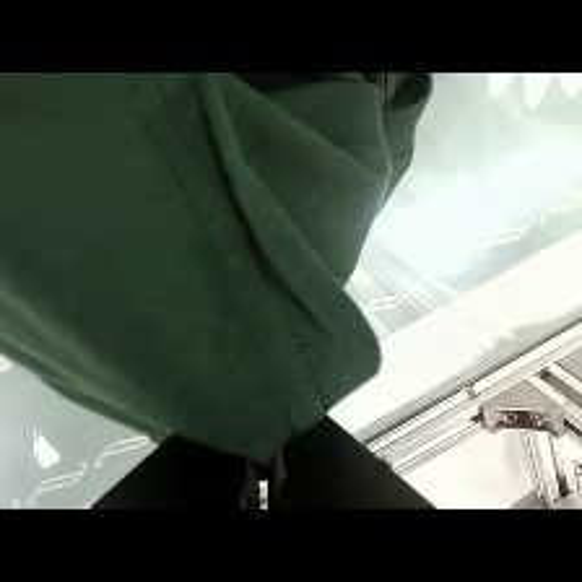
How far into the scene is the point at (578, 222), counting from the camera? Roughly 32.6cm
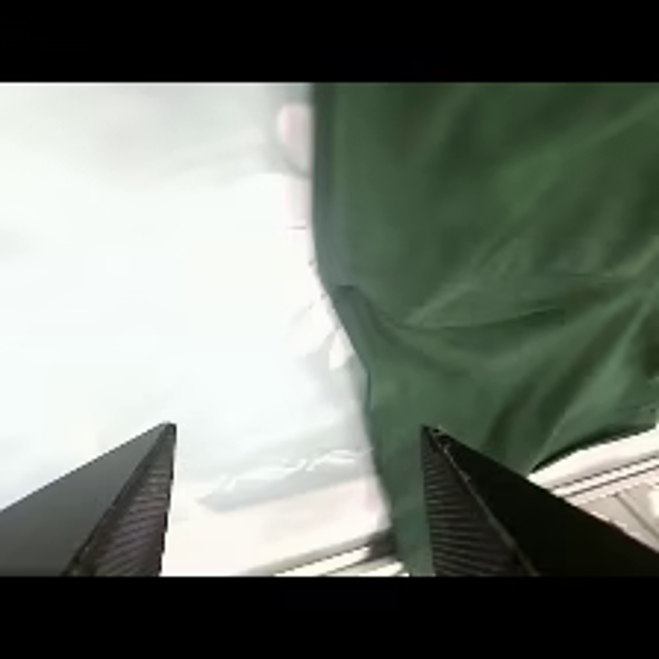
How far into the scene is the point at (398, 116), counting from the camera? Roughly 20.0cm
